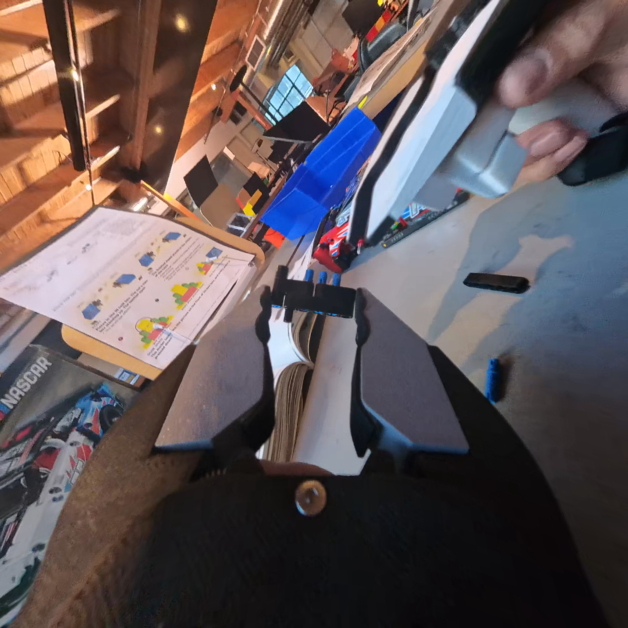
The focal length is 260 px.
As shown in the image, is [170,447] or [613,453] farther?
[613,453]

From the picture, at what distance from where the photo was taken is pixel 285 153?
364.8 centimetres

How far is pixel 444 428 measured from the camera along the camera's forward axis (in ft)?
0.22

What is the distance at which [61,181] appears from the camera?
4.41 metres

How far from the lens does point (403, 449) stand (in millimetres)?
63

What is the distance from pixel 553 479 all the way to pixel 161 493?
139 millimetres

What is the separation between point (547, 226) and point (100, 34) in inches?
225.24

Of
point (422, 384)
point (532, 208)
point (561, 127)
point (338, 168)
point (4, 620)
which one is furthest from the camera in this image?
point (338, 168)

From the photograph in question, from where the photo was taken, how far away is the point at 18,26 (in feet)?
8.48

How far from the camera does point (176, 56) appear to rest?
153.50 inches

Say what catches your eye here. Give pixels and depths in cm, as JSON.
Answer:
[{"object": "tabletop", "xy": [509, 340], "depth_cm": 14.8}]

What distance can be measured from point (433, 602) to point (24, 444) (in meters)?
0.55

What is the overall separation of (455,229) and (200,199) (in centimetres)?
199.6

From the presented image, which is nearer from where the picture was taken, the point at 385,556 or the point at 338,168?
the point at 385,556

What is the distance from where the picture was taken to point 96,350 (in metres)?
0.42

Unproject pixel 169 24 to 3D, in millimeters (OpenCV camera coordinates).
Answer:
(-1960, -3931, 3576)

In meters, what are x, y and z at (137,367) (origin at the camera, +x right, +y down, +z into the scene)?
(-0.281, 0.085, 0.420)

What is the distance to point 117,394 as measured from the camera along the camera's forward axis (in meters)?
0.43
